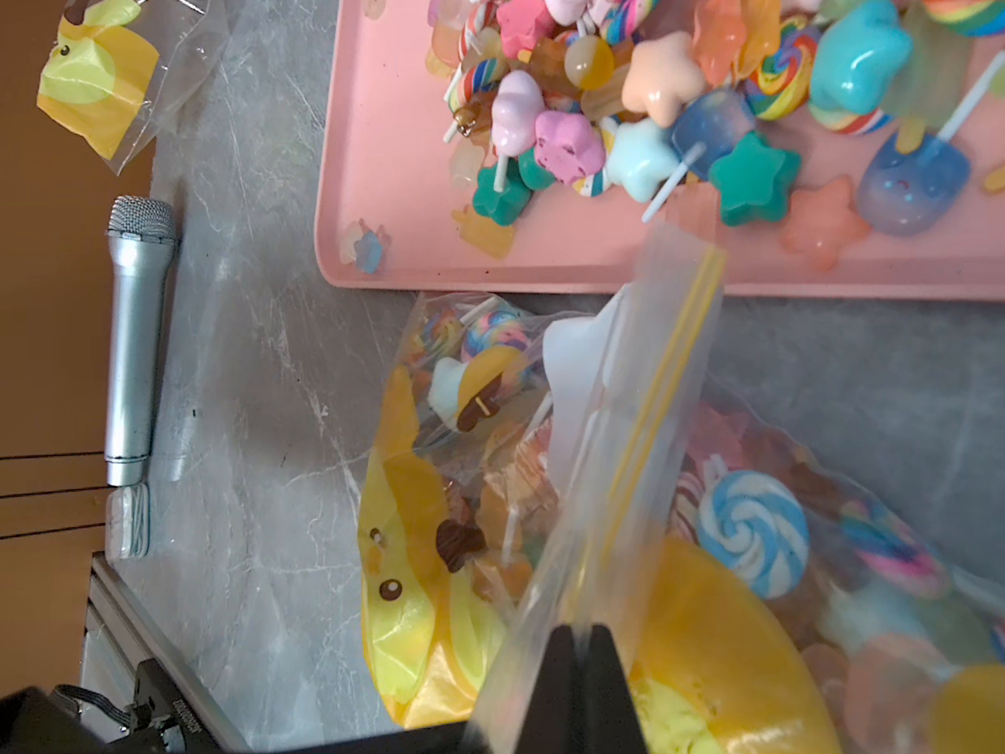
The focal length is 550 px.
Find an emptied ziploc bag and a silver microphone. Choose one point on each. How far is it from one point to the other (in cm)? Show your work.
Emptied ziploc bag: pixel (140, 28), depth ≈ 41.5 cm
Silver microphone: pixel (140, 231), depth ≈ 45.4 cm
Gap across the image ≈ 14.0 cm
Depth gap = 45.4 − 41.5 = 3.9 cm
Distance = √(gap across the image² + depth gap²) = √(14.0² + 3.9²) = 14.5 cm
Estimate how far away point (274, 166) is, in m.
0.375
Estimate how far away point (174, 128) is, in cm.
52.1
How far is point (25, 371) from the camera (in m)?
0.538
